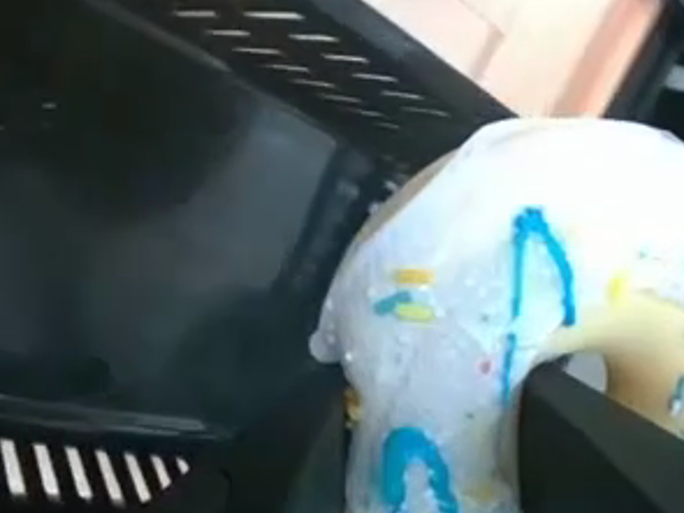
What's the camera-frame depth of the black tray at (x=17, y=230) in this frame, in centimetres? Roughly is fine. 15 centimetres.
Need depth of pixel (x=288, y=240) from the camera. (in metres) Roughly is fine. 0.19 metres.
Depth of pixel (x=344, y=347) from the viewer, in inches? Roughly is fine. 4 inches.
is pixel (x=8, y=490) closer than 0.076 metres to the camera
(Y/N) N.
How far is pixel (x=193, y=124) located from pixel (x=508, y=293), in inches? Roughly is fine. 4 inches.
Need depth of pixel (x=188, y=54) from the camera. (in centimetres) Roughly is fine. 15 centimetres.
